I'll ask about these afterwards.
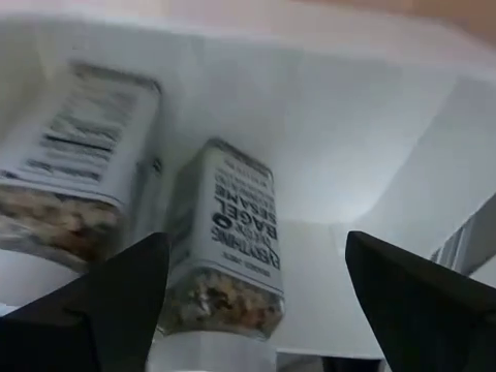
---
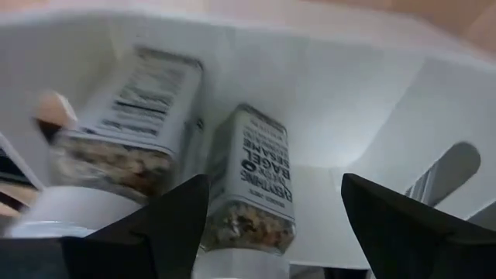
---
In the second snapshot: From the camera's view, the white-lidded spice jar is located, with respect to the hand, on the left.
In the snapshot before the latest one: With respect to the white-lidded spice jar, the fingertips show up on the right side of the frame.
